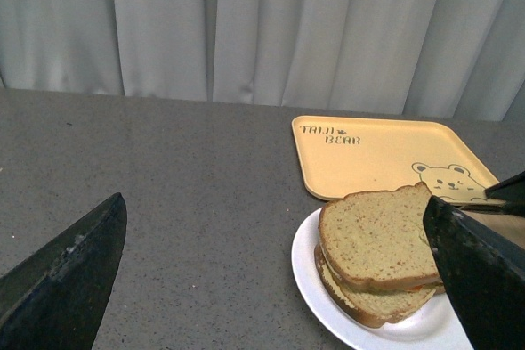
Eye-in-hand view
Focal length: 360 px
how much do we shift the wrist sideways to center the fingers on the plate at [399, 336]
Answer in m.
My estimate is 0.144 metres to the right.

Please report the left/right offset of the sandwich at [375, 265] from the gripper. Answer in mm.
Close to 124 millimetres to the right.

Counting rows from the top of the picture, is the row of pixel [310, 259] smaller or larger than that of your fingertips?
The row number is larger for pixel [310, 259].

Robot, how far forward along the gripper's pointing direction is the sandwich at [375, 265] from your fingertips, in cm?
16.1 centimetres forward.

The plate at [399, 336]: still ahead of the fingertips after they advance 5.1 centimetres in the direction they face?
yes

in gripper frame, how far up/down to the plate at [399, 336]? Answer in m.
Go 0.261 metres down.

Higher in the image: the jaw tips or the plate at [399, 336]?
The jaw tips are higher in the image.

